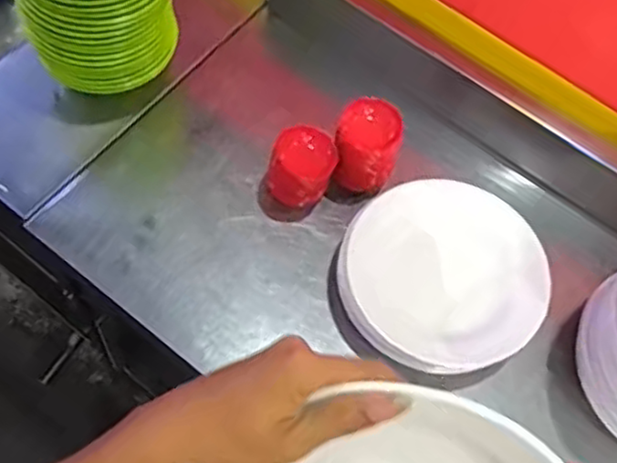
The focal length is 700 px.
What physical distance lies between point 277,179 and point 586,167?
360 mm

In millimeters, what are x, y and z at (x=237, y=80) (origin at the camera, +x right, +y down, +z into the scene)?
(-92, -190, 904)

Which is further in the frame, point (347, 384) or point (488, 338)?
point (488, 338)

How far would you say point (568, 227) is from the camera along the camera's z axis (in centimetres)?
86.2

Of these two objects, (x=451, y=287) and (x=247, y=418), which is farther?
(x=451, y=287)

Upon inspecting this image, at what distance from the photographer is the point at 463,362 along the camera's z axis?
78.2 cm

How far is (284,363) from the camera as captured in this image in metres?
0.374

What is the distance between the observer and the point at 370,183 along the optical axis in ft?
2.847

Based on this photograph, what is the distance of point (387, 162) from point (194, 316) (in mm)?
291

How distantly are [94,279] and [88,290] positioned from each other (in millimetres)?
622

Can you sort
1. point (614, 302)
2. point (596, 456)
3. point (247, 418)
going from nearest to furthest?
point (247, 418) → point (614, 302) → point (596, 456)

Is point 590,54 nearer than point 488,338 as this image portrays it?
No

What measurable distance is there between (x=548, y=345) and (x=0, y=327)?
4.375 feet

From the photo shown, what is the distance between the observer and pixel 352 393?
14.44 inches

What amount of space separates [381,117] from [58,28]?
0.374 meters

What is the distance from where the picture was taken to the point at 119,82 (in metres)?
0.886

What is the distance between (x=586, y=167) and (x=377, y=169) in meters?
0.239

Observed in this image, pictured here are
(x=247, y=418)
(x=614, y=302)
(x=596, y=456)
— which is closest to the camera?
(x=247, y=418)

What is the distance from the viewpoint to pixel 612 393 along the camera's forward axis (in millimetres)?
767

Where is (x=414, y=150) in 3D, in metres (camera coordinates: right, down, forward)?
(0.129, -0.098, 0.891)

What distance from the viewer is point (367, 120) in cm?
82.0

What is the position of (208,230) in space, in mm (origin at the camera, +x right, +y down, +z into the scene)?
(-124, 0, 855)

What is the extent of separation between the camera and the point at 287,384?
0.372 m
